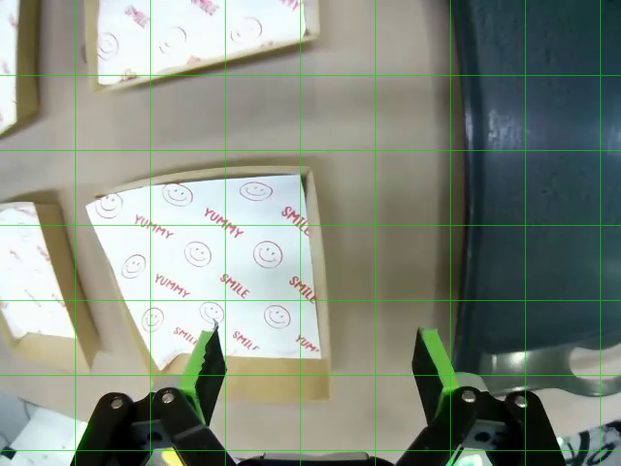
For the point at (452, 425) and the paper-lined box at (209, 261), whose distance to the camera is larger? The paper-lined box at (209, 261).
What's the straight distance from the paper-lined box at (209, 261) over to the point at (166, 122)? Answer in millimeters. 90 mm.
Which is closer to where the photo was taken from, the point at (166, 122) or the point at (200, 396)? The point at (200, 396).
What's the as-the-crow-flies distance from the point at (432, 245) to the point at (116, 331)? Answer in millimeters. 244 mm.
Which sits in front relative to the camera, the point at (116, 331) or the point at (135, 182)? The point at (135, 182).
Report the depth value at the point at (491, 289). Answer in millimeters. 195 mm.
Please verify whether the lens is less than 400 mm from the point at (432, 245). Yep.
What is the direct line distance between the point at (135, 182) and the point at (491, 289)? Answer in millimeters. 231 mm.
